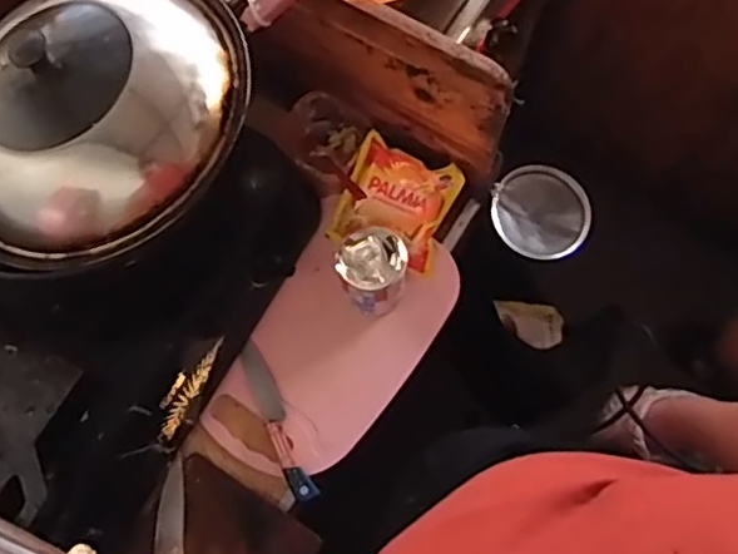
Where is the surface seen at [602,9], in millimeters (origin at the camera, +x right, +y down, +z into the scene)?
(405, -465, 1294)

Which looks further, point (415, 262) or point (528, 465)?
point (415, 262)

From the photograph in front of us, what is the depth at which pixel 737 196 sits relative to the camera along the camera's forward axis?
1.43m

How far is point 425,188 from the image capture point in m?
0.88

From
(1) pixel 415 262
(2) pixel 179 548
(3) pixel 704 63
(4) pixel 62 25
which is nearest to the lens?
(4) pixel 62 25

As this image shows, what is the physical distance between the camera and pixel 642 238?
1610mm

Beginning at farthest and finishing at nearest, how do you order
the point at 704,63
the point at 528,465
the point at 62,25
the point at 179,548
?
the point at 704,63, the point at 179,548, the point at 62,25, the point at 528,465

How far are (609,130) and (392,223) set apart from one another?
0.79 m

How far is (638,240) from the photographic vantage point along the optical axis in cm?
161.3

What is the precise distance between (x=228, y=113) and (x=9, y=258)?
9.46 inches

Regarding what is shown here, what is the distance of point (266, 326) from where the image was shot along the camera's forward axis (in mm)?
871

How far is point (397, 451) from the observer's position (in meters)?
1.32

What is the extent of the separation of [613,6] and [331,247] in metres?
0.73

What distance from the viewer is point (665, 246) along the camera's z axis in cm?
158.8

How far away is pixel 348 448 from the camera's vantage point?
84.1cm

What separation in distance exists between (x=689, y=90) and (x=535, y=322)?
55.4 cm

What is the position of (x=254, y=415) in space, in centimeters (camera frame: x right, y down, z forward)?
(-13.0, 15.8, 85.0)

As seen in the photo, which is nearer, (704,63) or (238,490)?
(238,490)

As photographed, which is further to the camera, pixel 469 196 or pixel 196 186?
pixel 469 196

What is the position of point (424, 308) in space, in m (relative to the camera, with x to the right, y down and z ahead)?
(0.065, 0.038, 0.884)

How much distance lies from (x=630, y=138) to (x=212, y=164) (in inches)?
42.13

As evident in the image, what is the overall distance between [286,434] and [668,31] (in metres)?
0.95

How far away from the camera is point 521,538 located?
0.42m
